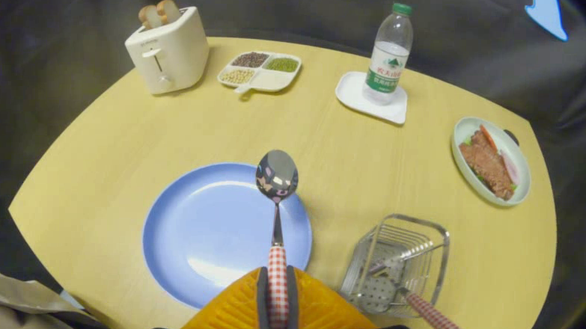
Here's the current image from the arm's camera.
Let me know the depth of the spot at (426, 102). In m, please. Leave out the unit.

0.45

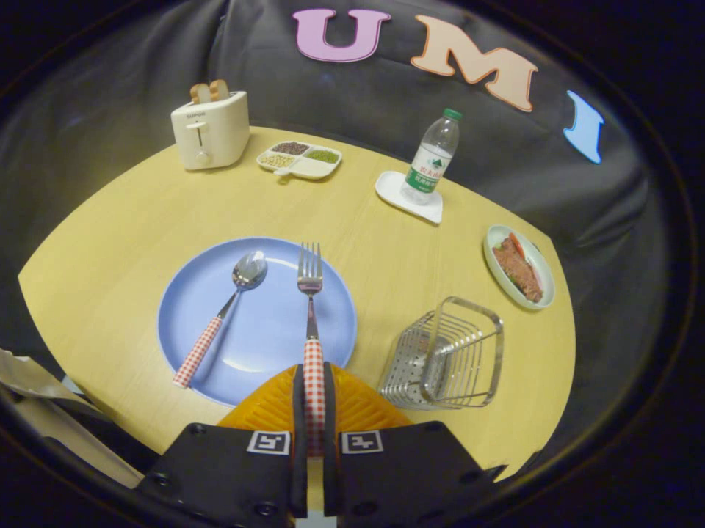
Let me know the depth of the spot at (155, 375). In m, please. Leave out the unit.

0.16

